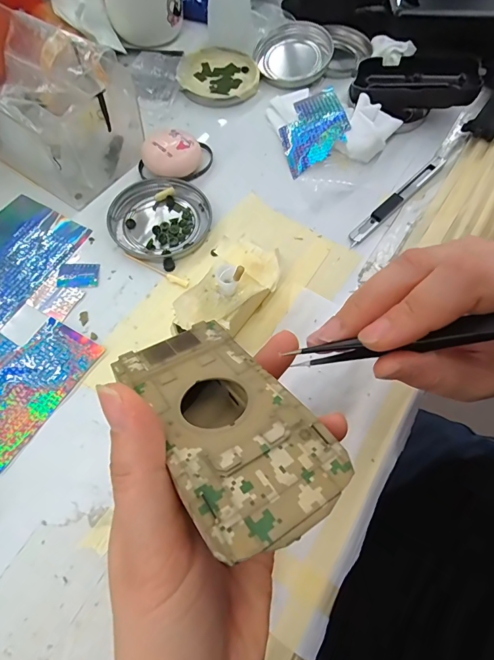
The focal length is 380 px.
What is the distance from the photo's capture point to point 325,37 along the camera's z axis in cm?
39.3

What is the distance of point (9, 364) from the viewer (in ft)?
0.836

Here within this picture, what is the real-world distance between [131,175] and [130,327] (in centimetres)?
14.2

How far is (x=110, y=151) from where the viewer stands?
316 millimetres

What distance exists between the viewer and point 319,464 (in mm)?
121

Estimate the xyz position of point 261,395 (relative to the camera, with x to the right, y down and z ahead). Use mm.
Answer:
(5, 24, 142)

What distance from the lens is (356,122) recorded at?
33.2 cm

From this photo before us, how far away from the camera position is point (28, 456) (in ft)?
0.757

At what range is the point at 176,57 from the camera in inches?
15.17

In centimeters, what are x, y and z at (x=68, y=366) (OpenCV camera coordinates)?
(-11.8, 2.4, 25.4)

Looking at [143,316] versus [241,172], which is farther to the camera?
[241,172]

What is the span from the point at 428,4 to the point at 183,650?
0.535 meters

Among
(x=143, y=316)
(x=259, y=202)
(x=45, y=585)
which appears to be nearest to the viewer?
(x=45, y=585)

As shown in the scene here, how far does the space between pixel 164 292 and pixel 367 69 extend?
302 millimetres

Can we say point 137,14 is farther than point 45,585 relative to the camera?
Yes

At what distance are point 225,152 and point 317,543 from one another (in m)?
0.312

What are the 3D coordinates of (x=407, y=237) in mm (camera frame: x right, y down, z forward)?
(130, -75, 311)

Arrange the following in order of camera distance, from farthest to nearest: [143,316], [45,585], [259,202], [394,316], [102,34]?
[102,34] → [259,202] → [143,316] → [45,585] → [394,316]

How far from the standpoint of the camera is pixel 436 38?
15.44 inches

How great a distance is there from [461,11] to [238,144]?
0.843 feet

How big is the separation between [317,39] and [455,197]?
0.225m

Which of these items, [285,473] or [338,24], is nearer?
[285,473]

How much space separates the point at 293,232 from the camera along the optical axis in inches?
12.22
